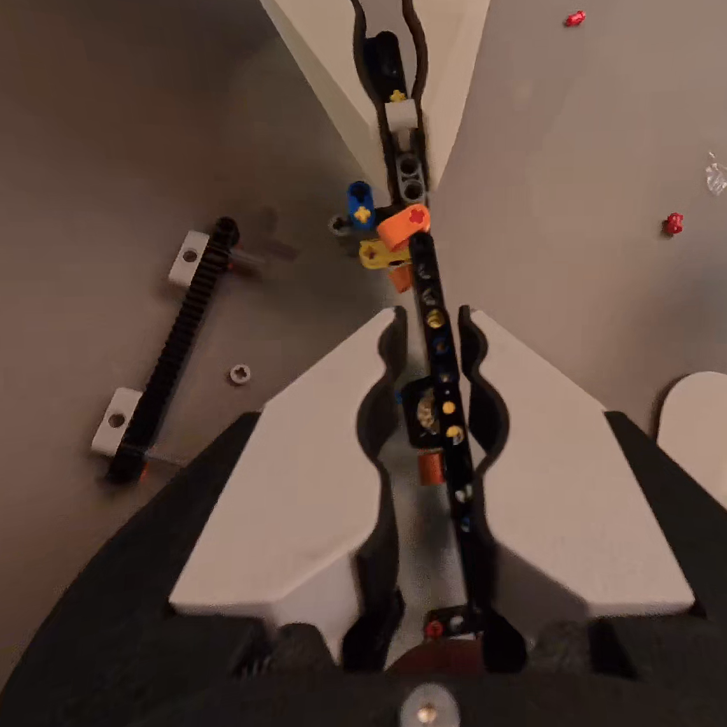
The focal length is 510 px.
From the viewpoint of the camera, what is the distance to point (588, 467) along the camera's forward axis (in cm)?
7.9

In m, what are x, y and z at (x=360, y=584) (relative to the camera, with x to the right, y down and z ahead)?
(0.000, 0.030, 0.071)

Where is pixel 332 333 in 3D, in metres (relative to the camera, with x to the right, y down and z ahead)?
(-0.011, -0.013, 0.217)

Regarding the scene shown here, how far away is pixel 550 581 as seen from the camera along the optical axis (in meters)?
0.063

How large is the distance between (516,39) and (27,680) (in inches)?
12.25

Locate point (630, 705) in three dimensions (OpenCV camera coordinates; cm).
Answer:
(2.6, 3.3, 4.7)

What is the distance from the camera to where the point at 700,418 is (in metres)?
0.215

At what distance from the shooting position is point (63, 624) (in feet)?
0.218

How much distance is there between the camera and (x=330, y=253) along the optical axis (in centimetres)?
22.5

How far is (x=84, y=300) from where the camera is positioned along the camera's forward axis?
0.699 feet

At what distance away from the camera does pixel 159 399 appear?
0.192 m

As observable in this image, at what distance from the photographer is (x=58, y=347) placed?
20.8cm

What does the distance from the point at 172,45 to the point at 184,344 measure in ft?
0.473

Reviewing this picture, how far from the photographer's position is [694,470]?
0.209 m
